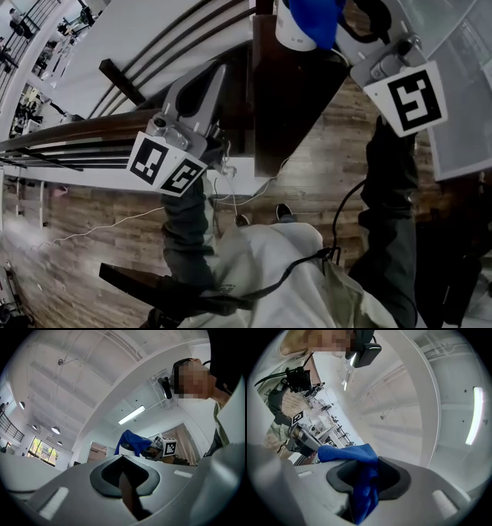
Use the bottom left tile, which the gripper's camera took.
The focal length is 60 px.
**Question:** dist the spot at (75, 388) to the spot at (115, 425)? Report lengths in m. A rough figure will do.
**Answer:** 2.9m

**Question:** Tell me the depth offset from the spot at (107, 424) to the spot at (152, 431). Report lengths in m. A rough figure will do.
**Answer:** -1.3m

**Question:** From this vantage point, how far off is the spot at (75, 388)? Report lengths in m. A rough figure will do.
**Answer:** 1.7m

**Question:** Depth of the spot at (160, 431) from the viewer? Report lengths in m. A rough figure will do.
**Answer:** 2.1m

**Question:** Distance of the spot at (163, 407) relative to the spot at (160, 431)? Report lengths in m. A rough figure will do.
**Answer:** 1.3m

